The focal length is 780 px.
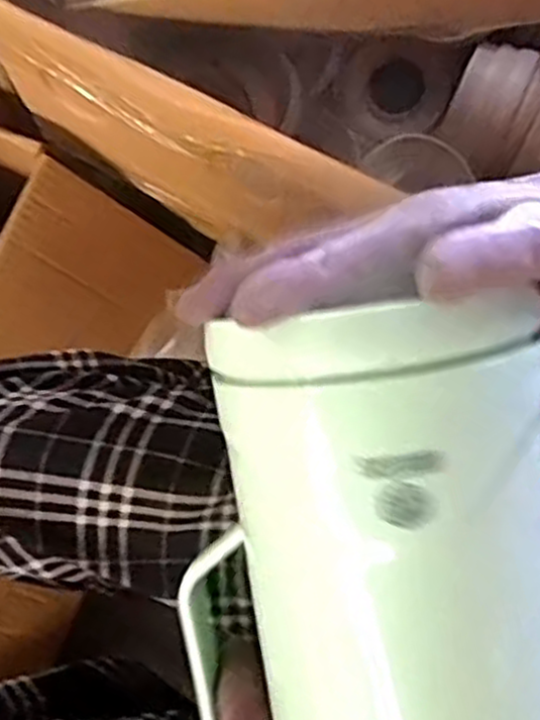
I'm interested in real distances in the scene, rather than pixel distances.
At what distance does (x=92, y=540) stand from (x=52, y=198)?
353mm

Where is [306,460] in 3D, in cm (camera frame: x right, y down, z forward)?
(1.5, 4.1, 31.8)

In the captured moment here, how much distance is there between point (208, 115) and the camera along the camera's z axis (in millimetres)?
530

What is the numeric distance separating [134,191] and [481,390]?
1.569 feet

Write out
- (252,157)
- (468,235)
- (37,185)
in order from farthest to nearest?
1. (37,185)
2. (252,157)
3. (468,235)

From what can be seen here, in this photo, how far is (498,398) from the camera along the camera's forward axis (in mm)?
304

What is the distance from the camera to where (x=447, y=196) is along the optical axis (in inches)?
11.67

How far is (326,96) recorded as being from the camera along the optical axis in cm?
84.3

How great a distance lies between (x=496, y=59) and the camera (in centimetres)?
80.4

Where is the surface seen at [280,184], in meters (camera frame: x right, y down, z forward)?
(0.007, -0.122, 0.555)

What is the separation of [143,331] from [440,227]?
432 millimetres

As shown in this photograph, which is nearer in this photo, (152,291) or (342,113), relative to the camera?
(152,291)

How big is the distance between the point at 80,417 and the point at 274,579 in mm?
125

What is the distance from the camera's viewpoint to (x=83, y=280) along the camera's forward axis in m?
0.656

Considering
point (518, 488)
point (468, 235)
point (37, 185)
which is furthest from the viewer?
point (37, 185)

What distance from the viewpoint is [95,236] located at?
25.88 inches

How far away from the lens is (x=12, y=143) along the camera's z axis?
64.8cm

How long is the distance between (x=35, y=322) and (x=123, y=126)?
0.169 meters

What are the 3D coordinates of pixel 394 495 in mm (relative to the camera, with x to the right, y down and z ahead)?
(43, 47, 267)

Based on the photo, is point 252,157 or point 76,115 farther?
point 76,115

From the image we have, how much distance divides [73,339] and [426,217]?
1.399 feet

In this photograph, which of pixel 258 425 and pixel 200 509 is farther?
pixel 200 509

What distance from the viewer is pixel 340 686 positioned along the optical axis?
31.5cm
